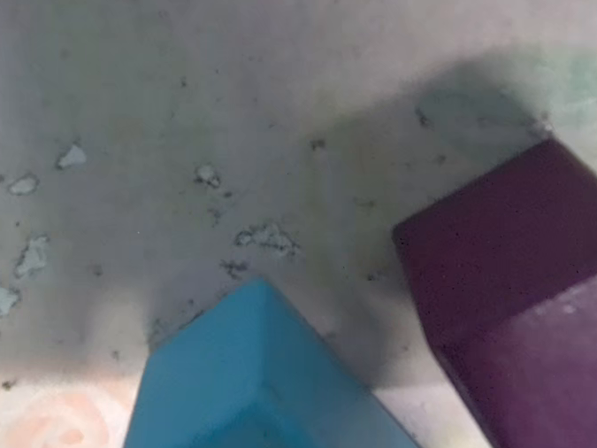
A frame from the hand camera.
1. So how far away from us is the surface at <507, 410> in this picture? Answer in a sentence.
From where the picture was taken, the surface at <507, 410> is about 8.1 centimeters away.
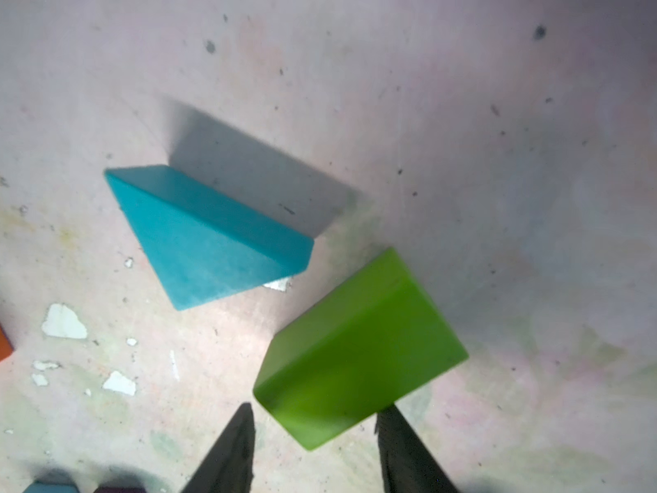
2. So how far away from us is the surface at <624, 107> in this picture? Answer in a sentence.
From where the picture was taken, the surface at <624, 107> is about 9.1 centimeters away.
